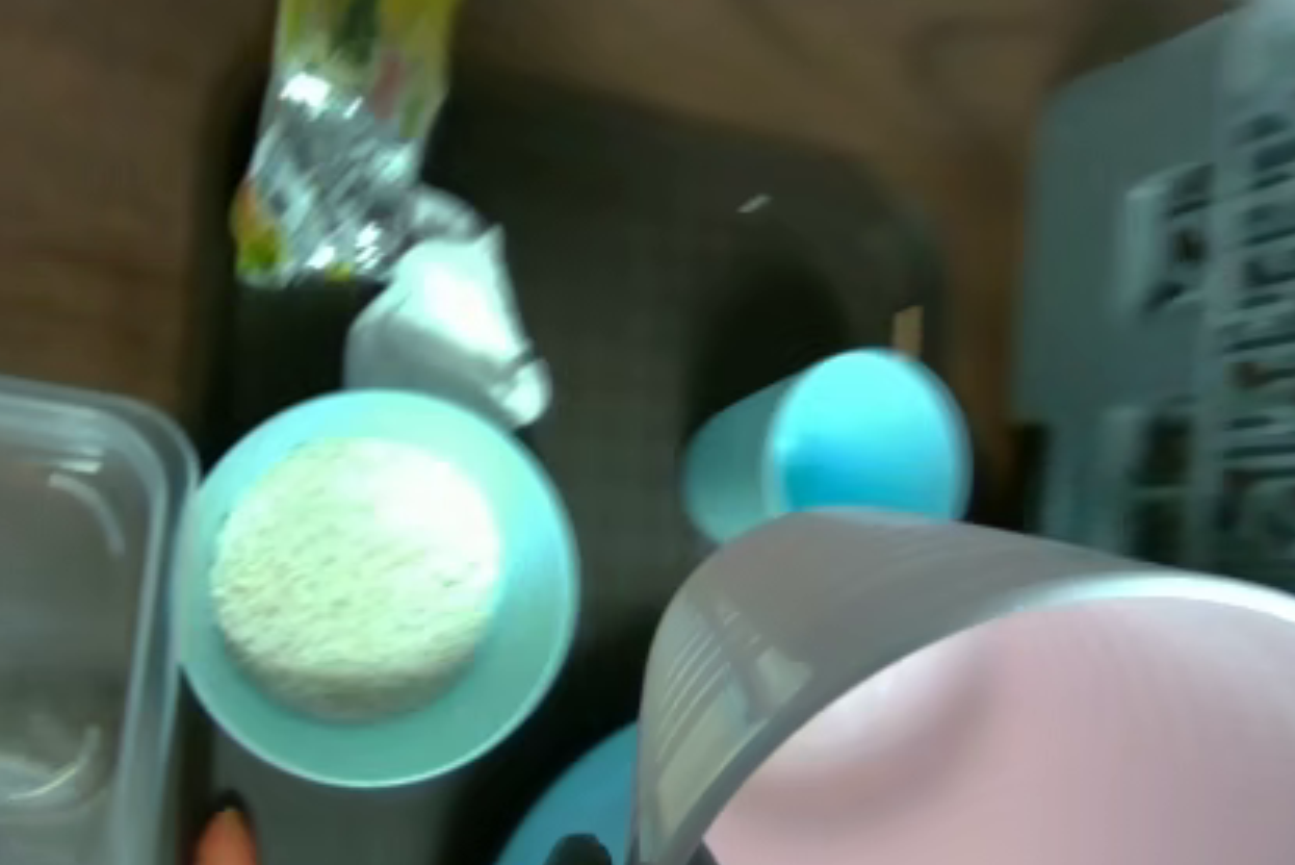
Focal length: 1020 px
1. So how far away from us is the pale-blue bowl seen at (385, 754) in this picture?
About 322 millimetres.
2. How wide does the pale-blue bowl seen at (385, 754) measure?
About 121 millimetres.
